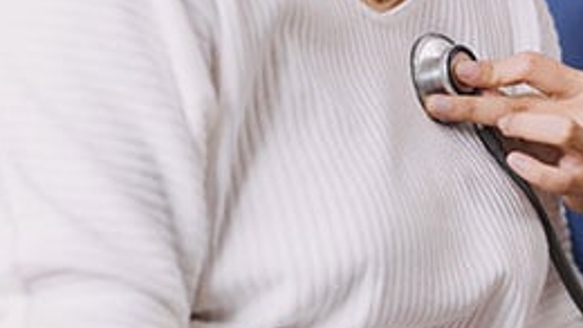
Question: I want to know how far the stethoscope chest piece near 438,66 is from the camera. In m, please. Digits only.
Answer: 1.668

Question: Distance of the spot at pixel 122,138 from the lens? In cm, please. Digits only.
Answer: 145.9

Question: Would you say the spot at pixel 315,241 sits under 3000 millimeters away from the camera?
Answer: Yep.

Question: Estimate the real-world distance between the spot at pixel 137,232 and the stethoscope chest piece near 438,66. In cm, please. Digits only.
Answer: 28.5

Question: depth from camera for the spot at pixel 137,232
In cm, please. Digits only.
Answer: 145.7

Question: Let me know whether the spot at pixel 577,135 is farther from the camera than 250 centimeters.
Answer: Nope.

